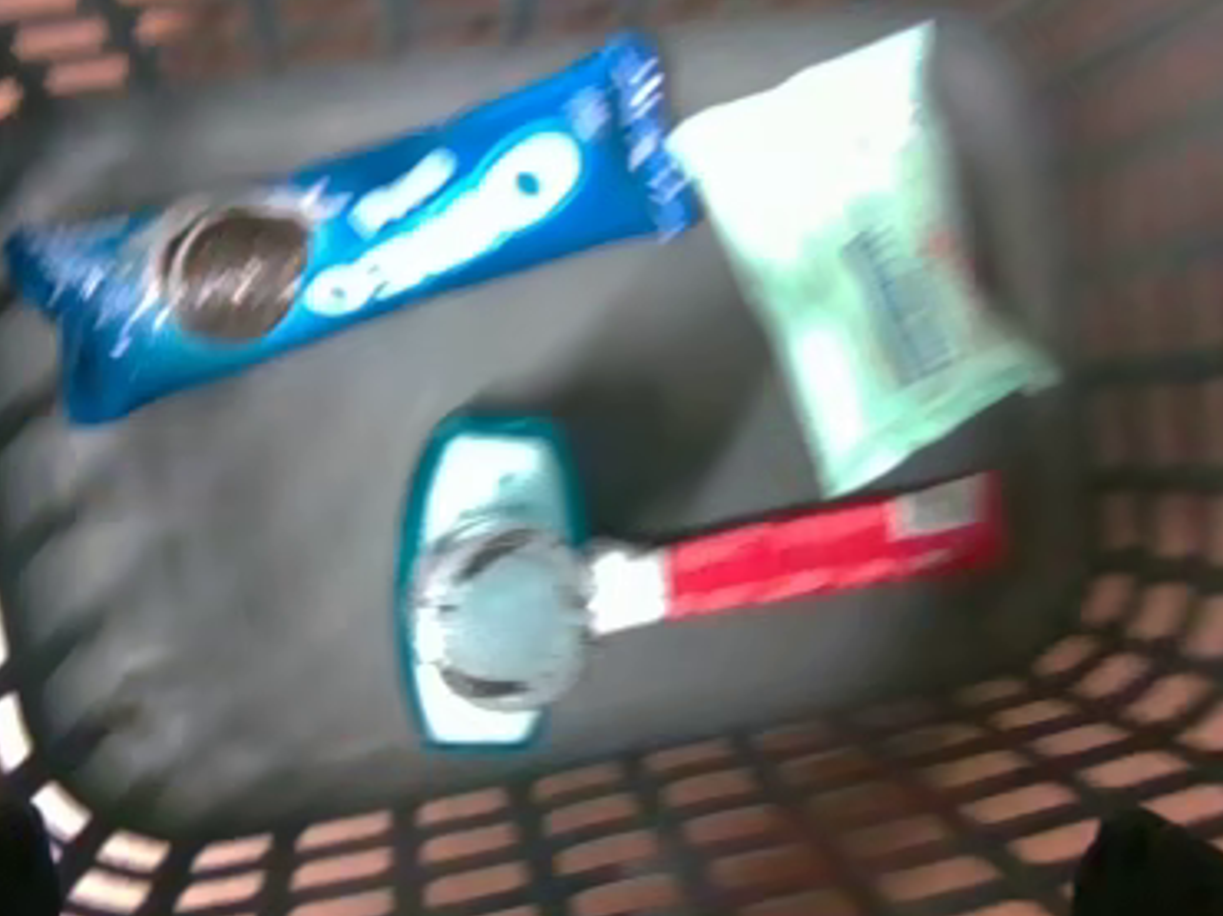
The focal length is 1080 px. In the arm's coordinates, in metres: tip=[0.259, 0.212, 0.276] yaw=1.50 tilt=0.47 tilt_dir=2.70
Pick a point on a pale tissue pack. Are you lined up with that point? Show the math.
Pale tissue pack: at (811, 157)
Spot straight below the gripper: (414, 569)
Offset right in the picture ≈ 0.123 m
Offset up in the picture ≈ 0.133 m
Picture right, in the arm's axes = (cos(yaw), sin(yaw)) = (cos(1.50), sin(1.50)) = (0.071, 0.997)
Picture up, in the arm's axes = (-sin(yaw), cos(yaw)) = (-0.997, 0.071)
Move = offset right * picture right + offset up * picture up = 0.123 * (0.071, 0.997) + 0.133 * (-0.997, 0.071) = (-0.124, 0.132) m
New position = tip + move = (0.259, 0.212) + (-0.124, 0.132) = (0.135, 0.344) m
Length of the move = sqrt((-0.124)^2 + 0.132^2) = 0.181 m
Lined up (within 0.02 m)? 0.181 >= 0.02, so no
